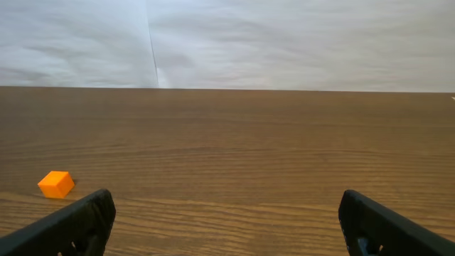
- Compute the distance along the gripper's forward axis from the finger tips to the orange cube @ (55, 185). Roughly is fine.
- about 16 centimetres
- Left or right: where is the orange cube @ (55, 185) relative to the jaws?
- left
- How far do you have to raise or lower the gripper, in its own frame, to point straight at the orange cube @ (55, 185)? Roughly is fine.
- down 14 centimetres
